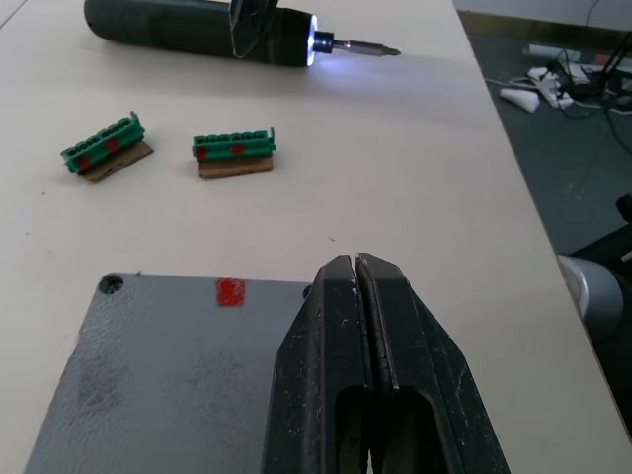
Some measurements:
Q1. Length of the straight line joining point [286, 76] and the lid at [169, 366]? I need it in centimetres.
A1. 23.0 centimetres

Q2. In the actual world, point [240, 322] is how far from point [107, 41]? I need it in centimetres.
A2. 28.3 centimetres

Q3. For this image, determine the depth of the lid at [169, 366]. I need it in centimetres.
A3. 10.4 centimetres

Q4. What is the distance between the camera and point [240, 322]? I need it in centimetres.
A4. 11.2 centimetres

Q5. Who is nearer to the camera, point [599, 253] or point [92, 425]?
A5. point [92, 425]

